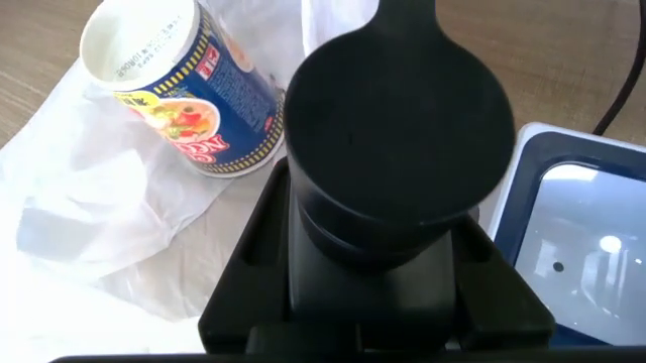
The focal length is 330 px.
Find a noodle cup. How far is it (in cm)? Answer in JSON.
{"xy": [163, 56], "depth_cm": 16.0}
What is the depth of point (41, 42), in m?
0.356
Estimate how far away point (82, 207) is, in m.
0.211
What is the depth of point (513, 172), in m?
0.149
